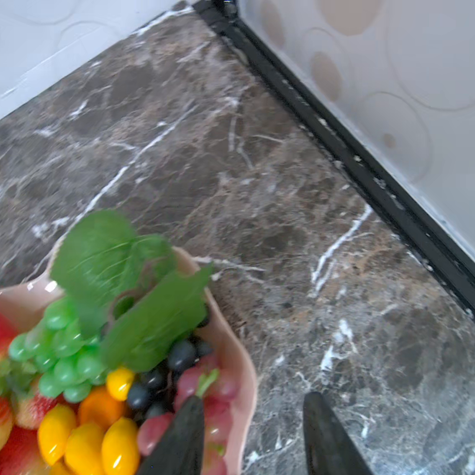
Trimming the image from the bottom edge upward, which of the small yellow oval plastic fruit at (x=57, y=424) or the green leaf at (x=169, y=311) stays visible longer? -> the green leaf
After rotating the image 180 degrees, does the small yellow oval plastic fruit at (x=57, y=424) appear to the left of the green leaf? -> no
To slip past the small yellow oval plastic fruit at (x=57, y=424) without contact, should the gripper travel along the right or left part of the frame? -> right
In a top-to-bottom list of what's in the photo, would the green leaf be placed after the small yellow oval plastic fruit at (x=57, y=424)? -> no
